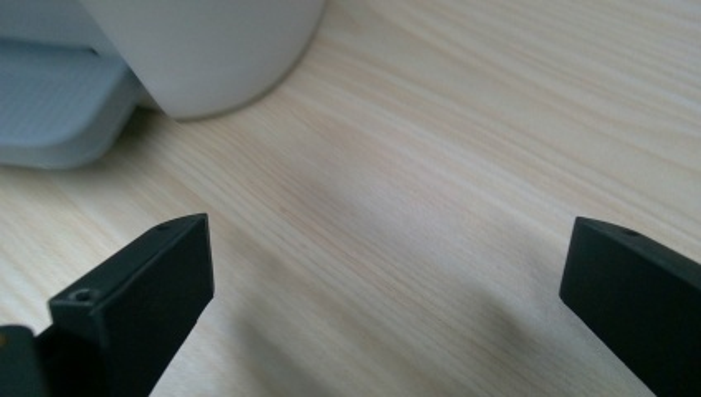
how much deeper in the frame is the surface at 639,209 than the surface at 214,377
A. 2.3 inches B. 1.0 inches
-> B. 1.0 inches
